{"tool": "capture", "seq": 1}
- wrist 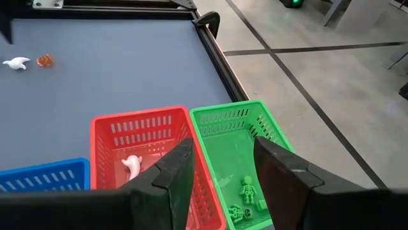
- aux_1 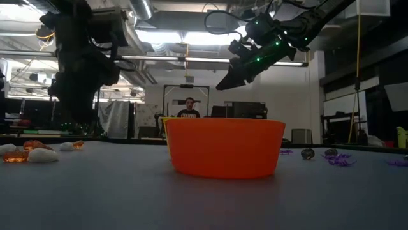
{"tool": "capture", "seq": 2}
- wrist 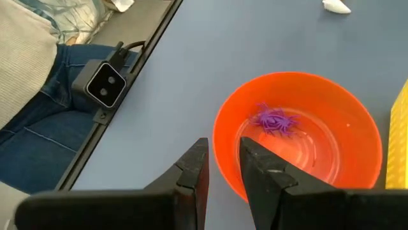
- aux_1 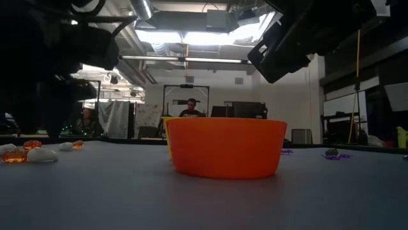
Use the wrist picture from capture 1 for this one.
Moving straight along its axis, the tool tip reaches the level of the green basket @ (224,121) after 19 cm.
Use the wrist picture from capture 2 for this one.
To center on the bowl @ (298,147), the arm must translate right.
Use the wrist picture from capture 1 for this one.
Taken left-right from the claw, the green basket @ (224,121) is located 2 cm to the right.
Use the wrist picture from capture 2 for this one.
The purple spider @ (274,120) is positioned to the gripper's right.
